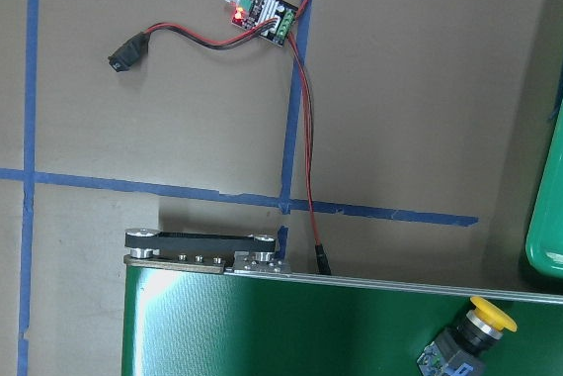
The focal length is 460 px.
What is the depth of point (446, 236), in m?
0.436
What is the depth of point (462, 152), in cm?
42.5
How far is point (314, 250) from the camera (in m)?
0.437
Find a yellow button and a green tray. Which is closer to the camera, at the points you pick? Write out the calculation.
Yellow button: at (487, 312), depth ≈ 35.2 cm
Green tray: at (555, 235), depth ≈ 43.2 cm
Comparison: 35.2 < 43.2
Closer: yellow button
